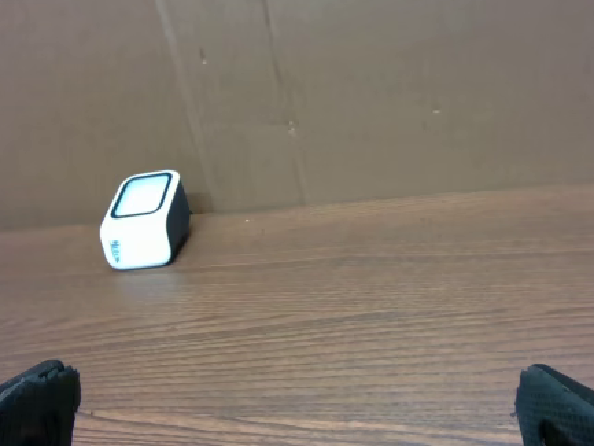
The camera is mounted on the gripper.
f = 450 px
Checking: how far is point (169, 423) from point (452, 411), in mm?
204 mm
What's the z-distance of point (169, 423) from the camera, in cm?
33.3 cm
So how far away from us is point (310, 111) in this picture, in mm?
597 mm
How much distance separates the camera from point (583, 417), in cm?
7.4 cm
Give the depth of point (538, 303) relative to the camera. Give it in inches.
14.6 in
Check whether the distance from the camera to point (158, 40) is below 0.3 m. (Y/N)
N
